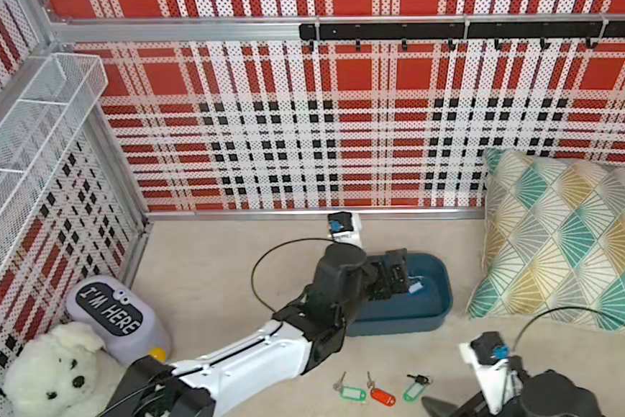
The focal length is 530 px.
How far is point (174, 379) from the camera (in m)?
0.50
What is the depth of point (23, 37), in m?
0.88
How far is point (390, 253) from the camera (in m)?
0.80
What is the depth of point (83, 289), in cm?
97.5
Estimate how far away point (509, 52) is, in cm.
97.8
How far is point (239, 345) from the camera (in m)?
0.58
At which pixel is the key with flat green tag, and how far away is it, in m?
(354, 395), 0.949 m
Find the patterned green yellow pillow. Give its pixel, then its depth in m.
(550, 245), 0.968 m
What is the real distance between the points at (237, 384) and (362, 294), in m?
0.28
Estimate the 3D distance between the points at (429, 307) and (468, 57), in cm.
49.4
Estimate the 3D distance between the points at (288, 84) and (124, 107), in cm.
33.8
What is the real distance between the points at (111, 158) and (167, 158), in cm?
11.4
